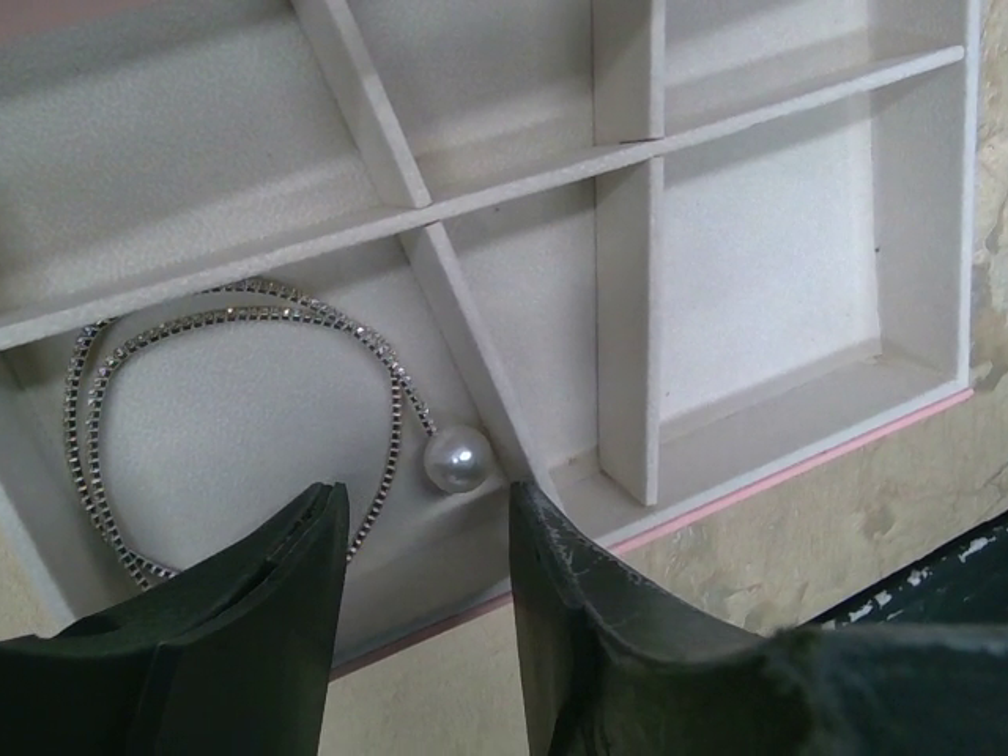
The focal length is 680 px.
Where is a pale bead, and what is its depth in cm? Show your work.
Pixel: (459, 452)
Edges: (424, 459), (490, 459)
Size in pixels = 490 - 424 = 66 px
Physical size ≈ 1.5 cm
Depth = focal length · physical size / size in pixels = 680 · 1.5 / 66 = 15.5 cm
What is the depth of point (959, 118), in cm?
15.5
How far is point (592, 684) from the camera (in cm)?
6.1
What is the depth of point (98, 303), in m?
0.109
